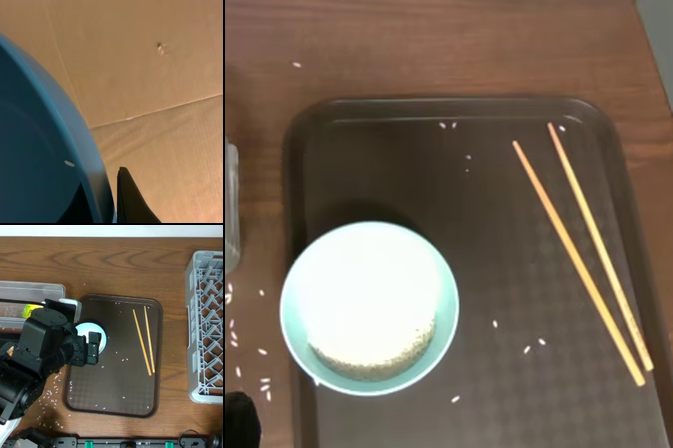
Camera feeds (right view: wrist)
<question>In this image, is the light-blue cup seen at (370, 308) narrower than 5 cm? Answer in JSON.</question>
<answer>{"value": false}</answer>
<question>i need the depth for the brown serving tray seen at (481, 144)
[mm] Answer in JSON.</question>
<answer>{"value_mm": 432}</answer>
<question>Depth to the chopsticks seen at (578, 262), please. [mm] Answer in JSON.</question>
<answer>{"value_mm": 418}</answer>
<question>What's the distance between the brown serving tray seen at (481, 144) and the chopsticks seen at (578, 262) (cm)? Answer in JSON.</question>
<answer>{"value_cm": 13.7}</answer>
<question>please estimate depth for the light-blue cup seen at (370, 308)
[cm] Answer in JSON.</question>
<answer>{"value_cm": 35.7}</answer>
